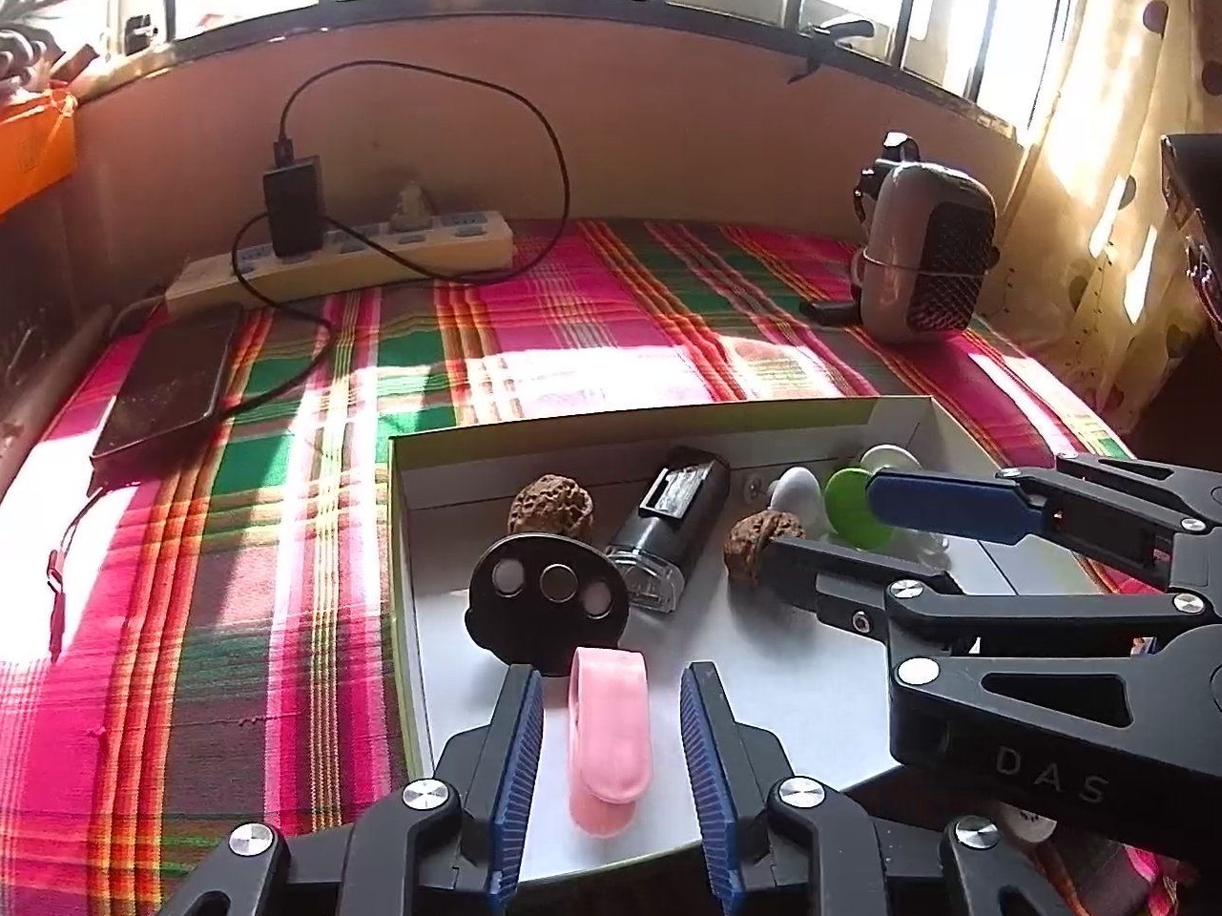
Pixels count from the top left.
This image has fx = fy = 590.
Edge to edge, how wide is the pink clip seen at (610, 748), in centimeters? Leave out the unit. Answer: 2.0
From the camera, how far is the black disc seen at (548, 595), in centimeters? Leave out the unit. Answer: 16.2
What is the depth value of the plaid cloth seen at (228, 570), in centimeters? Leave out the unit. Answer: 18.6
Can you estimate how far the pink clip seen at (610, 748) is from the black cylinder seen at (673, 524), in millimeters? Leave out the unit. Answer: 82
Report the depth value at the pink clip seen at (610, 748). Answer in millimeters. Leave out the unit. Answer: 131
